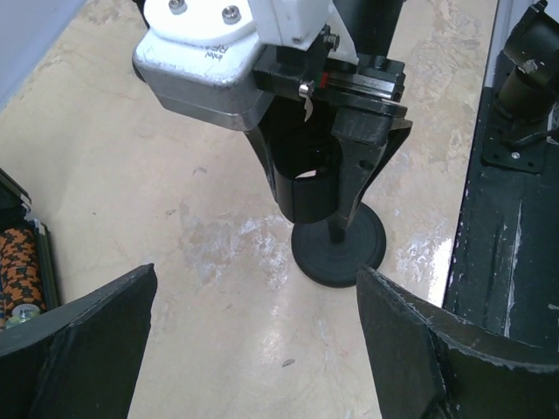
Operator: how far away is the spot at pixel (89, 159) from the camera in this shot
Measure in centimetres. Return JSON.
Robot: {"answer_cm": 54.0}
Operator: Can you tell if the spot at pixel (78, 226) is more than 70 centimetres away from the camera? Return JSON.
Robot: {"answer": false}
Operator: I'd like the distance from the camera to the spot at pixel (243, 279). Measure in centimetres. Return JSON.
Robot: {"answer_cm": 44.4}
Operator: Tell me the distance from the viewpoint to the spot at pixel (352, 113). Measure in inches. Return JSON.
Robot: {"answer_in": 6.1}
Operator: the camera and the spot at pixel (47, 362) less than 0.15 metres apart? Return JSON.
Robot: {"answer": true}
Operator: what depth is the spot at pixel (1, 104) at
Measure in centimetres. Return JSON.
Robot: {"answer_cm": 60.4}
